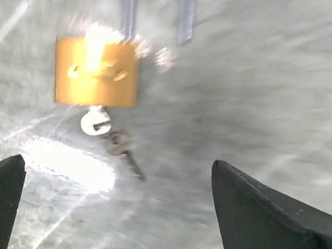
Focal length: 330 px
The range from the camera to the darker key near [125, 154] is 25 cm.
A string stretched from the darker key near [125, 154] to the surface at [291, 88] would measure 13 cm.
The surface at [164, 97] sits 25 cm from the camera.
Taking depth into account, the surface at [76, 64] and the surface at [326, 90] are 18 cm apart.
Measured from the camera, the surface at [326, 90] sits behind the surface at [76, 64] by 4 cm.
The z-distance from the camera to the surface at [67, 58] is 22 cm.
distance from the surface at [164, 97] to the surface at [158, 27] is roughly 5 cm
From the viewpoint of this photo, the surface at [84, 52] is 22 cm away.
